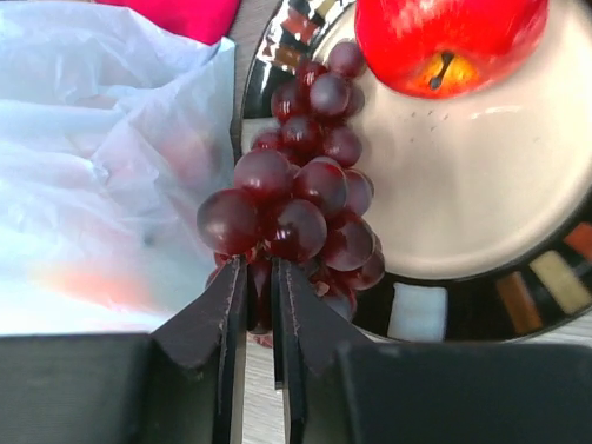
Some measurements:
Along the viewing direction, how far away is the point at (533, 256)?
Approximately 20.7 cm.
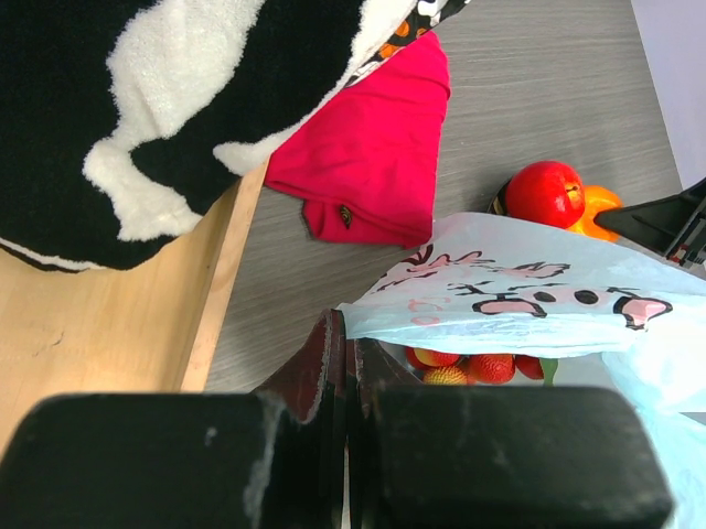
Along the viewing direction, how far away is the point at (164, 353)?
Approximately 33.8 cm.
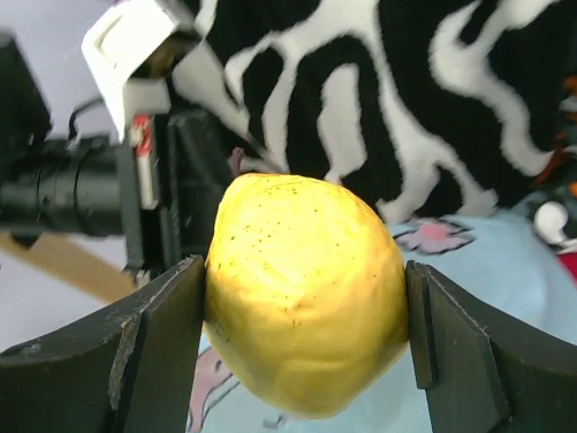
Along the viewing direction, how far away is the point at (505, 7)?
Approximately 23.9 cm.
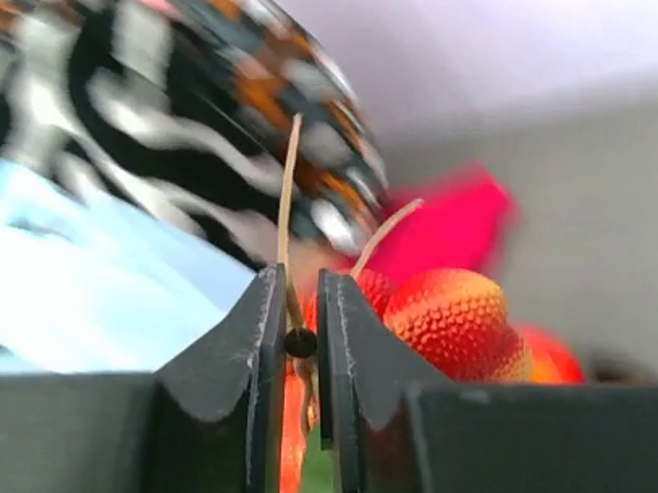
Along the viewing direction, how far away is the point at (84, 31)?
Approximately 46.1 cm.
